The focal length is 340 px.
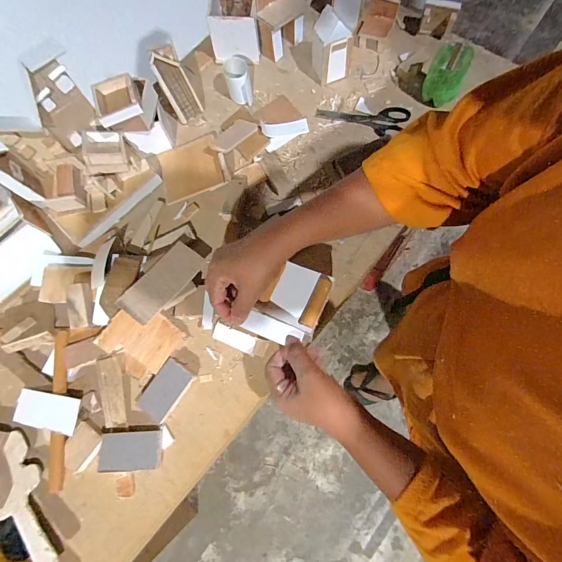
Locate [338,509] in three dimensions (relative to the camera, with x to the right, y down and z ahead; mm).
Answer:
(187, 740, 1088)

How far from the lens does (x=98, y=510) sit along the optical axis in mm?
425

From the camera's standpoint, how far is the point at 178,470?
1.412 feet

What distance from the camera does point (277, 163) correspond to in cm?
53.9

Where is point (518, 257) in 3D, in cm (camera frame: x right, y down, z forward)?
(17.7, -1.7, 25.1)

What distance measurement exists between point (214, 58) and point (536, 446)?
2.374ft

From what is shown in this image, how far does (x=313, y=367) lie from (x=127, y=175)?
42.8 centimetres

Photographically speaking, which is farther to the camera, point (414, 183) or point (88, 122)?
point (88, 122)

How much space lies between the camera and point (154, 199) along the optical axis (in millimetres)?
560

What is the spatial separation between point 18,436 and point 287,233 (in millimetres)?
446

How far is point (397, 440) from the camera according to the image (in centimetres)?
35.1

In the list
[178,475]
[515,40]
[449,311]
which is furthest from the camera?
[515,40]

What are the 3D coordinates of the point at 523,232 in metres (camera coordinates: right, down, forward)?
(0.182, -0.037, 0.252)

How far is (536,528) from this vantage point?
21.7 centimetres

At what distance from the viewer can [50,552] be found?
38.5 centimetres

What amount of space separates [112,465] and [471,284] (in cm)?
45.8

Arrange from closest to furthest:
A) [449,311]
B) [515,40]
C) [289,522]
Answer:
[449,311] < [289,522] < [515,40]

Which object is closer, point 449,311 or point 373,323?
point 449,311

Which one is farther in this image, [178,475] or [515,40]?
[515,40]

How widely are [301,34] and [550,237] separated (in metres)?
0.58

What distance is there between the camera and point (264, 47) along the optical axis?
0.61 m

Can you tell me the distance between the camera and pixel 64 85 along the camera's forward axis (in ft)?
1.58

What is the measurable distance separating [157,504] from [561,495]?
0.42 metres
